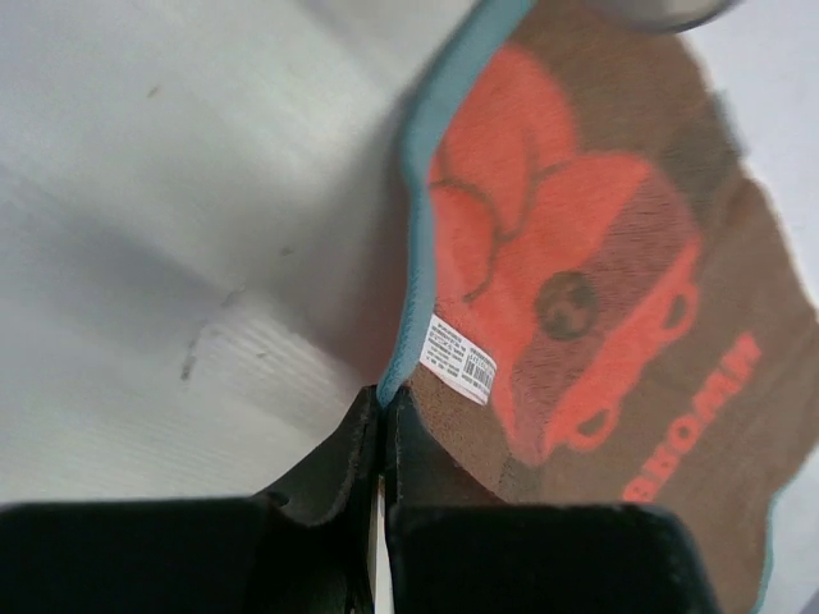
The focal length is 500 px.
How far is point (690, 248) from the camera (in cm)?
27.0
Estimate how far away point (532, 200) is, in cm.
21.2
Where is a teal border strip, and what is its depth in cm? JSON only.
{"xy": [493, 19], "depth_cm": 17.6}
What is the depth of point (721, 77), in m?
0.235
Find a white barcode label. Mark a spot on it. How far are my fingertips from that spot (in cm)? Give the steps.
Where the fingertips would meet: at (390, 393), depth ≈ 14.8 cm
White barcode label: at (465, 367), depth ≈ 22.3 cm
Ahead = object depth − fingertip depth = 22.3 − 14.8 = 7.5 cm
Right of the fingertips ≈ 2.9 cm
Down from the fingertips ≈ 0.1 cm
Total distance = √(ahead² + right² + down²) = √(7.5² + 2.9² + 0.1²) = 8.0 cm
